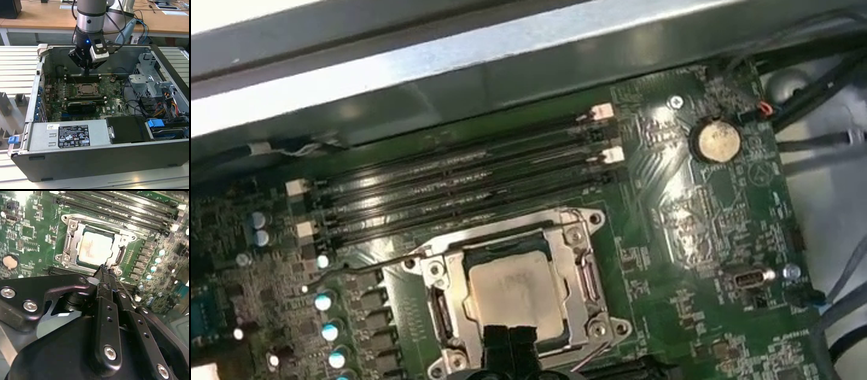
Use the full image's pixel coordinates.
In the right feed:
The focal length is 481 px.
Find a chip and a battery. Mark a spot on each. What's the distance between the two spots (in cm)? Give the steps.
Chip: at (512, 291), depth ≈ 22.8 cm
Battery: at (715, 140), depth ≈ 22.9 cm
Difference across the image ≈ 12.1 cm
Depth difference = 22.9 − 22.8 = 0.1 cm
Straight-line distance = √(difference across the image² + depth difference²) = √(12.1² + 0.1²) = 12.1 cm
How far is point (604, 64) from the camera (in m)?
0.191
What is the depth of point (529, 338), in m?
0.144
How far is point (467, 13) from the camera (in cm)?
9.0
